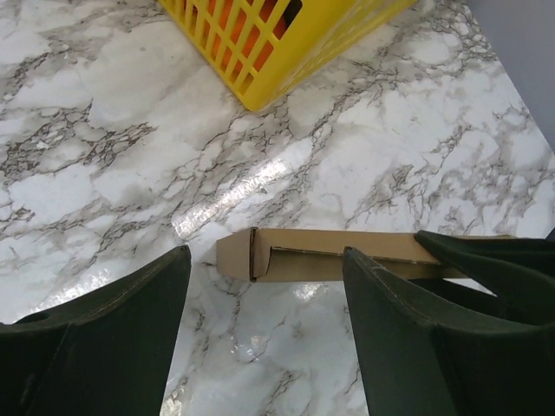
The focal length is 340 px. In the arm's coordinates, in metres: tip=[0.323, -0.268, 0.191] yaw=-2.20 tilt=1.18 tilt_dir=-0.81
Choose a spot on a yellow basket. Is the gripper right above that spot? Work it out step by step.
Yellow basket: at (323, 26)
Where the gripper would land: (199, 280)
Offset right in the picture: about 0.040 m
Offset up in the picture: about 0.143 m
Picture right, in the arm's axes = (cos(yaw), sin(yaw)) = (cos(-2.20), sin(-2.20)) = (-0.589, -0.808)
Picture up, in the arm's axes = (-sin(yaw), cos(yaw)) = (0.808, -0.589)
Move = offset right * picture right + offset up * picture up = 0.040 * (-0.589, -0.808) + 0.143 * (0.808, -0.589) = (0.092, -0.117) m
New position = tip + move = (0.323, -0.268) + (0.092, -0.117) = (0.415, -0.385) m
Length of the move = sqrt(0.092^2 + (-0.117)^2) = 0.149 m
Lined up (within 0.02 m)? 0.149 >= 0.02, so no
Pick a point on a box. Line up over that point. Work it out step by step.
Box: at (255, 255)
Where the gripper would land: (199, 280)
Offset right in the picture: about 0.013 m
Offset up in the picture: about 0.007 m
Picture right, in the arm's axes = (cos(yaw), sin(yaw)) = (cos(-2.20), sin(-2.20)) = (-0.589, -0.808)
Picture up, in the arm's axes = (-sin(yaw), cos(yaw)) = (0.808, -0.589)
Move = offset right * picture right + offset up * picture up = 0.013 * (-0.589, -0.808) + 0.007 * (0.808, -0.589) = (-0.002, -0.015) m
New position = tip + move = (0.323, -0.268) + (-0.002, -0.015) = (0.321, -0.283) m
Length of the move = sqrt((-0.002)^2 + (-0.015)^2) = 0.015 m
Lined up to begin with (within 0.02 m)? 0.015 < 0.02, so yes
